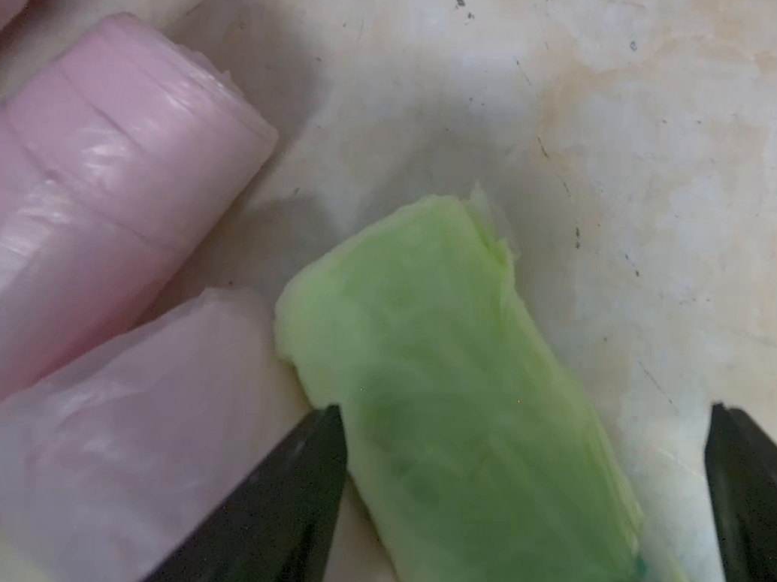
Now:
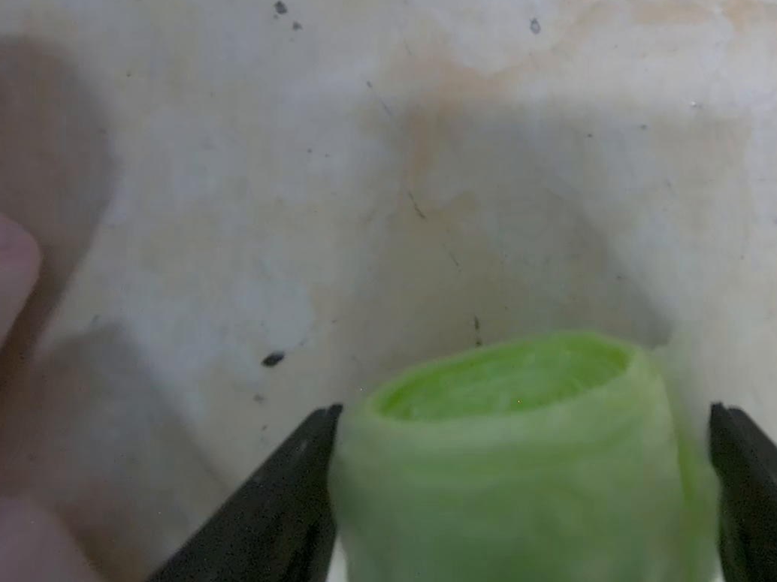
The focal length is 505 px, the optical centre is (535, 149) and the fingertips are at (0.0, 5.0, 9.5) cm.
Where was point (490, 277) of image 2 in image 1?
[590, 203]
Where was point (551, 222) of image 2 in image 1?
[635, 173]
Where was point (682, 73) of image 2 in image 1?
[726, 93]
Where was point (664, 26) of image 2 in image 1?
[717, 62]
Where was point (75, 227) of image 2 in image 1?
[290, 122]
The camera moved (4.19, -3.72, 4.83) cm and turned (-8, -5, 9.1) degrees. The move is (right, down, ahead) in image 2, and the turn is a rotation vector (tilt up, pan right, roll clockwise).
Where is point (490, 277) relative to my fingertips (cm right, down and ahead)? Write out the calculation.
Same point in image 1: (590, 203)
Lens distortion: small
Without the rotation = (590, 203) rotated by (8, 5, -9.1) degrees = (637, 120)
Disparity in y = 120 - 277 = -157 px
Pixels from centre = 120 - 149 = -29 px
Depth = (focal length × move down - pixels from centre × move ahead) / disparity = (505 × (-3.72) - (-29) × 4.83) / (-157) = (-1878.6 - (-140.07)) / (-157) = -1738.53 / (-157) = 11.1 cm
Right of the camera ≈ -1.0 cm
Down from the camera ≈ 2.6 cm
From the fingertips = (right, down, depth) - fingertips = (-1.0, 2.6, 11.1) - (0.0, 5.0, 9.5) = (-1.0, -2.4, 1.6) cm
Would the fingertips close on that exact spot? no
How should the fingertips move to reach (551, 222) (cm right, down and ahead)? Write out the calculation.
Same point in image 1: (635, 173)
Lens distortion: small
Without the rotation = (635, 173) rotated by (8, 5, -9.1) degrees = (679, 82)
Disparity in y = 82 - 222 = -140 px
Pixels from centre = 82 - 149 = -67 px
Depth = (focal length × move down - pixels from centre × move ahead) / disparity = (505 × (-3.72) - (-67) × 4.83) / (-140) = (-1878.6 - (-323.61)) / (-140) = -1554.99 / (-140) = 11.1 cm
Right of the camera = (x - centre x) × depth / focal length = (551 - 535) × 11.1 / 505 = 0.4 cm
Down from the camera = (y - centre y) × depth / focal length = (222 - 149) × 11.1 / 505 = 1.6 cm
From the fingertips = (right, down, depth) - fingertips = (0.4, 1.6, 11.1) - (0.0, 5.0, 9.5) = (0.4, -3.4, 1.6) cm
Would the fingertips close on that exact spot? no
